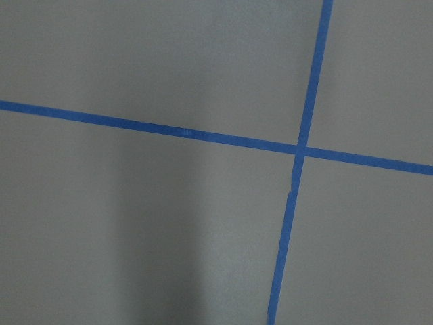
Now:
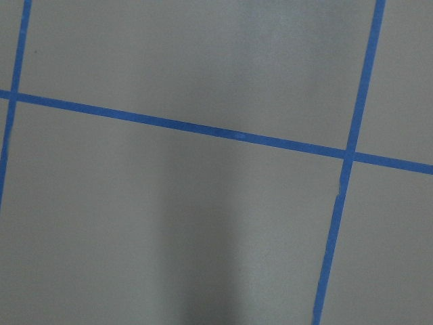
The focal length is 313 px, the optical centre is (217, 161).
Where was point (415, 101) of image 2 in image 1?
[364, 94]
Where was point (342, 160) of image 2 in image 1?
[293, 155]
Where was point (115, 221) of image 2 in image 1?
[61, 227]
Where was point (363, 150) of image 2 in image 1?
[314, 145]
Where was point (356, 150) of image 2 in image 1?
[308, 145]
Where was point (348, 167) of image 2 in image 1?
[299, 162]
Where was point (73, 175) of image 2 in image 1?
[12, 179]
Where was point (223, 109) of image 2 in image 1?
[171, 105]
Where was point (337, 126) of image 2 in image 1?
[288, 121]
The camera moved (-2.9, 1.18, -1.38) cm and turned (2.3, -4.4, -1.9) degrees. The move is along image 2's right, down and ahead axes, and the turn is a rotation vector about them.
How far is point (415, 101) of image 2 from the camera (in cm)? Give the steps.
Same point in image 1: (364, 94)
Lens distortion: small
Without the rotation = (364, 94) rotated by (-2.3, 4.4, 1.9) degrees = (395, 110)
Parallax in x = 395 - 415 = -20 px
Pixels from centre = 395 - 217 = 178 px
Depth = (focal length × move right - pixels from centre × move ahead) / parallax = (313 × (-2.9) - 178 × (-1.38)) / (-20) = (-907.7 - (-245.64)) / (-20) = -662.06 / (-20) = 33.1 cm
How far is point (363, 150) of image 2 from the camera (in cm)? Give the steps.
Same point in image 1: (314, 145)
Lens distortion: small
Without the rotation = (314, 145) rotated by (-2.3, 4.4, 1.9) degrees = (341, 161)
Parallax in x = 341 - 363 = -22 px
Pixels from centre = 341 - 217 = 124 px
Depth = (focal length × move right - pixels from centre × move ahead) / parallax = (313 × (-2.9) - 124 × (-1.38)) / (-22) = (-907.7 - (-171.12)) / (-22) = -736.58 / (-22) = 33.5 cm
